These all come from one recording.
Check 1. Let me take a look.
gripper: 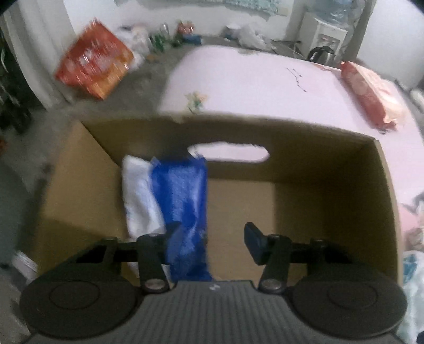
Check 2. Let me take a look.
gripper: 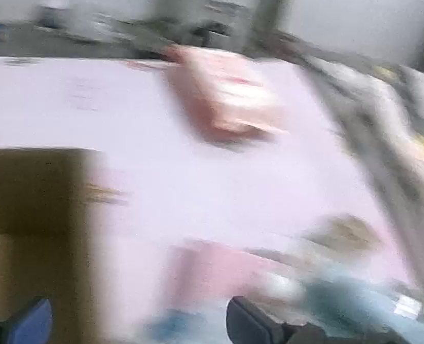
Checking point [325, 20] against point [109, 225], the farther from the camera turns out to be point [325, 20].
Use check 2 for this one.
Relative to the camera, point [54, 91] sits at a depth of 510 millimetres.
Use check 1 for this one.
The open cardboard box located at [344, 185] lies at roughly 186 millimetres from the camera.
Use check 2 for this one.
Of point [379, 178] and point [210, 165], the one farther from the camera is point [379, 178].
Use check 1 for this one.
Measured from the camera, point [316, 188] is 235 millimetres away.
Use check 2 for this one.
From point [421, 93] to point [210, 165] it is 514 millimetres.
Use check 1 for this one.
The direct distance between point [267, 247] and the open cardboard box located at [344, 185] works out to 153 millimetres.
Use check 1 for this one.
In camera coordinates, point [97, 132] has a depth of 154 millimetres.
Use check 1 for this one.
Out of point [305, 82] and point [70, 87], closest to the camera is point [305, 82].
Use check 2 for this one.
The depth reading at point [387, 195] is 542 millimetres.
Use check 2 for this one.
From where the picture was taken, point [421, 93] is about 698 millimetres away.
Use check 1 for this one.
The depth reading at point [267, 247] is 93 millimetres.
